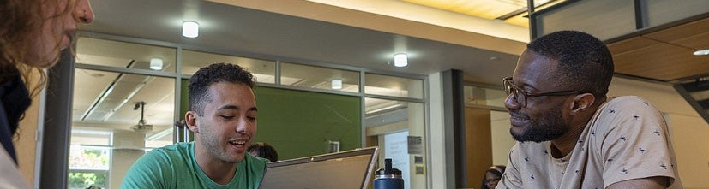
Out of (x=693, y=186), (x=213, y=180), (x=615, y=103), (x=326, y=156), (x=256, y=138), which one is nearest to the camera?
(x=326, y=156)

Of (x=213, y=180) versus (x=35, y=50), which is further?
(x=213, y=180)

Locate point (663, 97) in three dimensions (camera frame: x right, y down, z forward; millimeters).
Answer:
(5226, 66, 11461)

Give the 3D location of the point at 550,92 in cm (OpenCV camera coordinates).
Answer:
(48, 0, 165)

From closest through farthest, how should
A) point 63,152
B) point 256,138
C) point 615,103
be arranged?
point 615,103 < point 63,152 < point 256,138

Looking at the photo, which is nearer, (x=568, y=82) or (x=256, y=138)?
(x=568, y=82)

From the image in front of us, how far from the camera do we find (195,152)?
209cm

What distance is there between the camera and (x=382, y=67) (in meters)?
8.94

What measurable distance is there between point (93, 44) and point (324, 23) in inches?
95.6

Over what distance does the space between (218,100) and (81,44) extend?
5.29 meters

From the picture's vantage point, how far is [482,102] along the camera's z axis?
10.1 metres

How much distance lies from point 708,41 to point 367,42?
11.3ft

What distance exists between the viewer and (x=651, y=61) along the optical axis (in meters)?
5.87

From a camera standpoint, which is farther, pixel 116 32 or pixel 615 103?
pixel 116 32

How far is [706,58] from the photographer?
5.90 metres

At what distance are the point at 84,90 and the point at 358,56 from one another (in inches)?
126

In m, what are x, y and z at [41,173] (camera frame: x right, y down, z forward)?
(-3.07, 0.77, 6.35)

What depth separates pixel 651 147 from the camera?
1.41m

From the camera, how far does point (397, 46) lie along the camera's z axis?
780 cm

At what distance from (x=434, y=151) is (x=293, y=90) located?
7.53ft

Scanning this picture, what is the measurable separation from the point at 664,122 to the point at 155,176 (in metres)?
1.35

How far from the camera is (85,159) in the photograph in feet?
22.1

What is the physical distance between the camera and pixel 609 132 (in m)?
1.49
